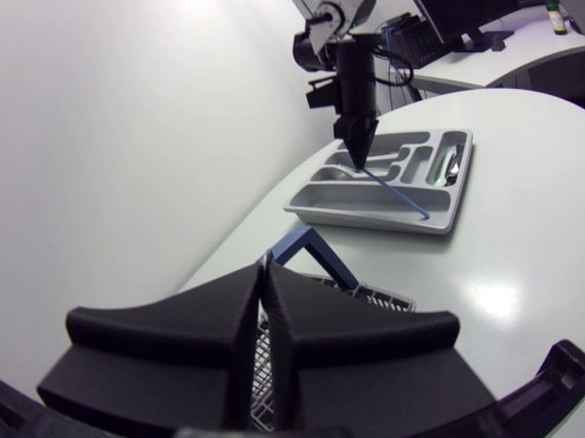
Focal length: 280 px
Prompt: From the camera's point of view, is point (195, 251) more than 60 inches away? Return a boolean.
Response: false

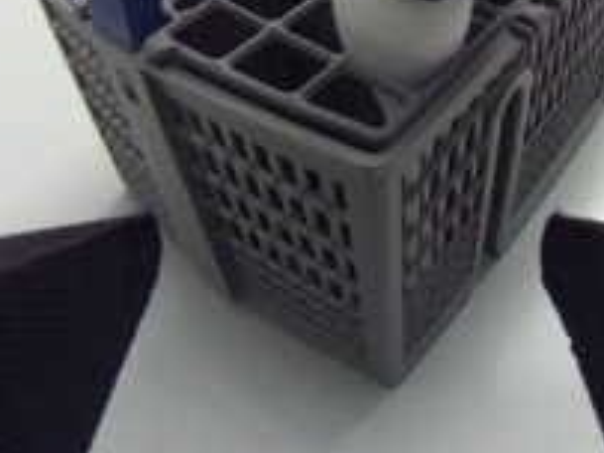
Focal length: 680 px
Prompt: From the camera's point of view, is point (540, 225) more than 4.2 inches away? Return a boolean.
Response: true

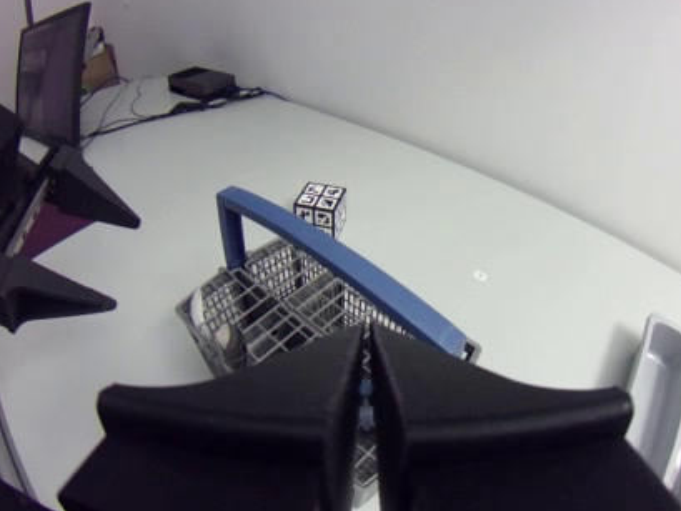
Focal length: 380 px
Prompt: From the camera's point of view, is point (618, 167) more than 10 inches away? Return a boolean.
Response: true

